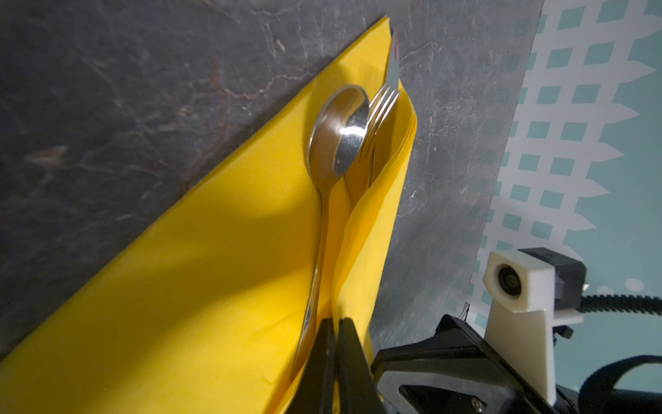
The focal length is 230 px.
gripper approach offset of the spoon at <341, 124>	43 millimeters
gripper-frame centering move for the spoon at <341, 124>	right 4 millimeters and up 70 millimeters
